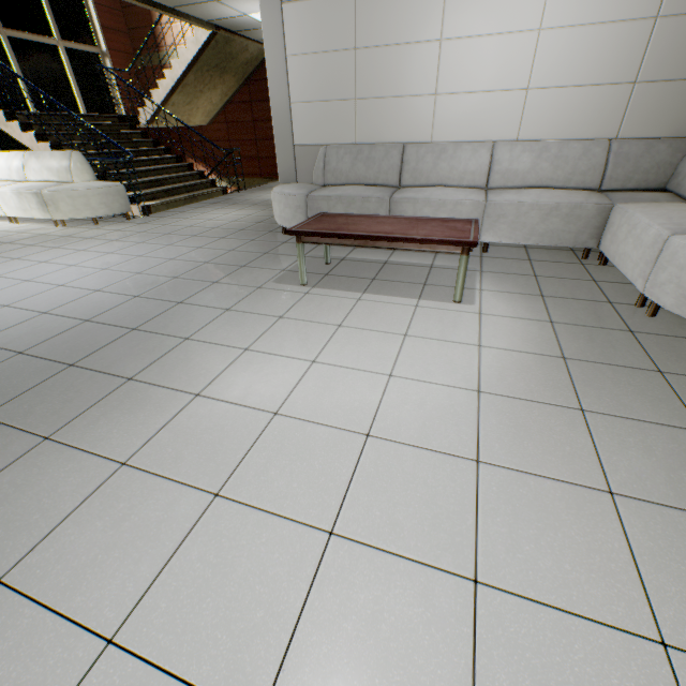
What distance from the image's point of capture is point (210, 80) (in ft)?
29.7

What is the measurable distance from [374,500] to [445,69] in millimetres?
4714

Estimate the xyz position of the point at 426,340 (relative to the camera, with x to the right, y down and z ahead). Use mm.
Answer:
(579, -19, 2391)

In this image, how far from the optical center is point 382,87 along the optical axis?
167 inches

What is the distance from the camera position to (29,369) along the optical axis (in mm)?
2215

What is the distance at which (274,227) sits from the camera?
5.39 metres

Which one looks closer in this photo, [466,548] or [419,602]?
[419,602]

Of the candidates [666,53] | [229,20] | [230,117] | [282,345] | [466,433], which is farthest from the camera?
[230,117]

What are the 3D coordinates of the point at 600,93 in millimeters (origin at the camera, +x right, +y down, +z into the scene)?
(2742, -2651, 3648)

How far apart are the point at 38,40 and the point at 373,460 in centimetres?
1341

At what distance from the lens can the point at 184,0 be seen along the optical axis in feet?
19.7

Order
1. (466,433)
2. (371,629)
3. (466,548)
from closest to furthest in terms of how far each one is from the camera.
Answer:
(371,629) → (466,548) → (466,433)

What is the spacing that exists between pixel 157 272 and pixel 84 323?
3.80 feet

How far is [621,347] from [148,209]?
7.47 meters

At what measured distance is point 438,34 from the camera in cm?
383

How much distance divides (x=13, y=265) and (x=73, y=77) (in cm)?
910

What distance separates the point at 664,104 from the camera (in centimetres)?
354

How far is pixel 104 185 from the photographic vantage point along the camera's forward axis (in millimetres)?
5719

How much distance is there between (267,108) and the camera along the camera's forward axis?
10.4 metres

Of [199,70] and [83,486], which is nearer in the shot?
[83,486]

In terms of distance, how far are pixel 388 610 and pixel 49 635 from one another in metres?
1.01

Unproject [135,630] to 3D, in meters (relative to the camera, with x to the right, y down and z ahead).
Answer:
(-0.62, 0.86, 1.02)

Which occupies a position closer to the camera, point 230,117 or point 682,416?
point 682,416
